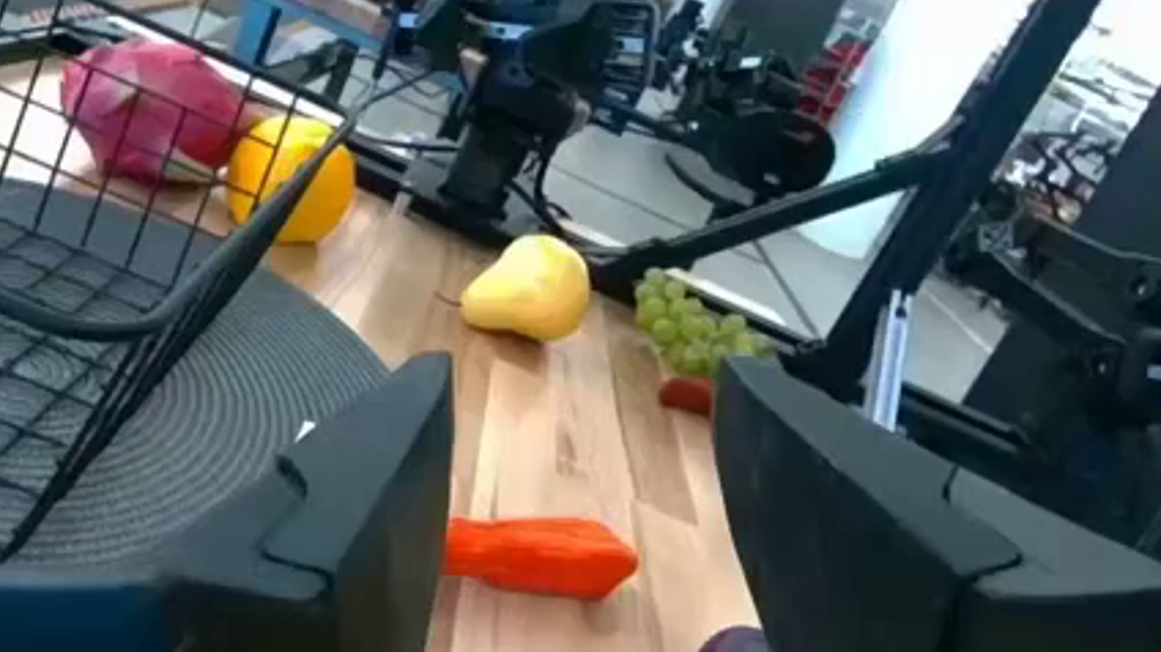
Does a 4.4 inches opening suffice to grasp the yellow fruit at <527, 299> across its width? (Y/N)
Y.
From this vantage point, how far off is the yellow fruit at <527, 299> (inches)? Answer in a sentence.
In camera coordinates, the yellow fruit at <527, 299> has a depth of 23.4 inches.
